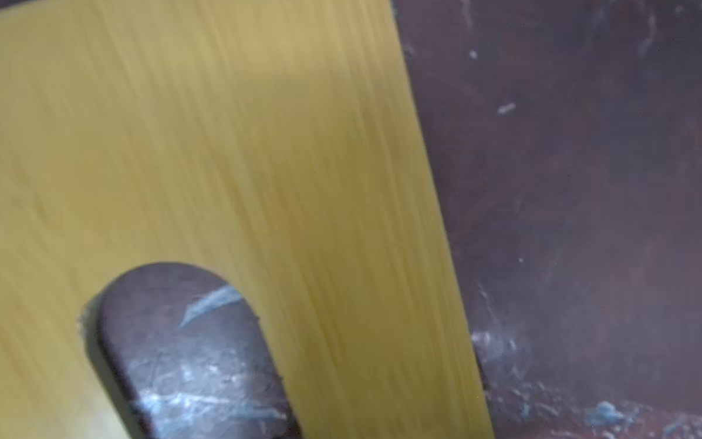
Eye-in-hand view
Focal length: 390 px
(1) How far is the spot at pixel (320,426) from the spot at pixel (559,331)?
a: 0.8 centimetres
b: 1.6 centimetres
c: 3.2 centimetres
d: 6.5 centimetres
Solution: d
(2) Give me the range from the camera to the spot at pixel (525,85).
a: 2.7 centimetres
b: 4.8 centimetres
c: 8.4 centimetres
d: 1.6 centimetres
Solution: c
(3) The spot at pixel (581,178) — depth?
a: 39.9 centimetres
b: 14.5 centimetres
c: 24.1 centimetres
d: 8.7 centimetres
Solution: d
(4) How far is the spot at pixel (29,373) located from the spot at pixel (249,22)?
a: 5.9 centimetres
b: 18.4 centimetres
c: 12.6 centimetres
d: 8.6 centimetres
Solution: d
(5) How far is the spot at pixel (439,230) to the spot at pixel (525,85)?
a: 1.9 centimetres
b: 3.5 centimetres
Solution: b
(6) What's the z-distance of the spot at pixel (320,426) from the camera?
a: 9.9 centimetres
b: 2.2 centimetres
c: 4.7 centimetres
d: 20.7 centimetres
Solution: a
